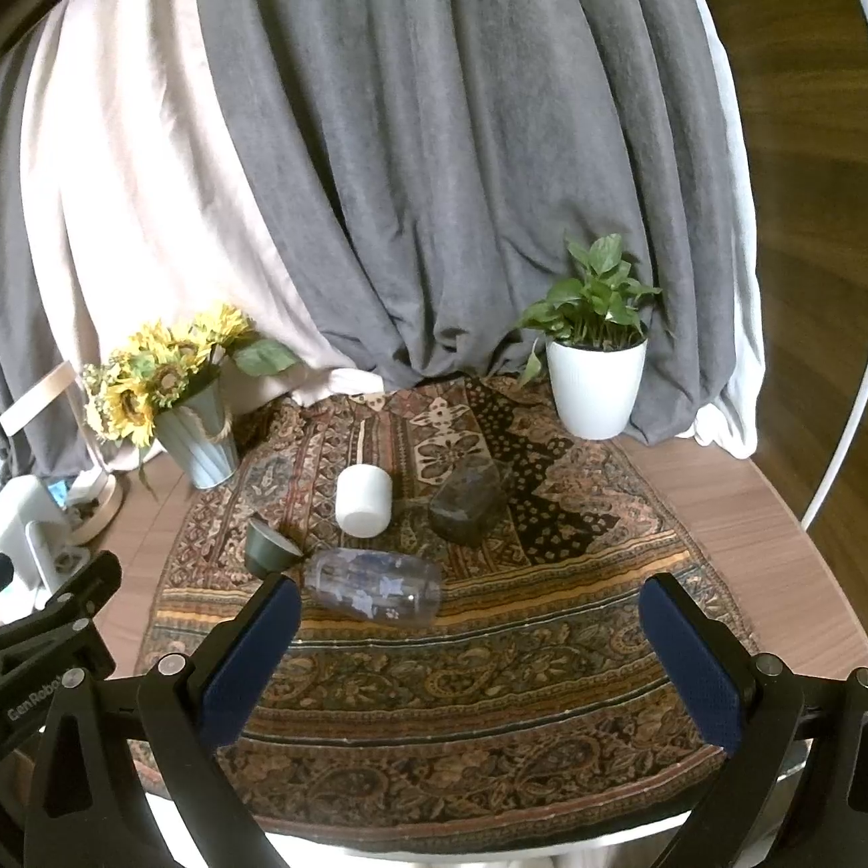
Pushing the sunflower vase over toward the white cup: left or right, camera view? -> right
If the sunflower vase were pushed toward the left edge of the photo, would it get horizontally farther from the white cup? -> yes
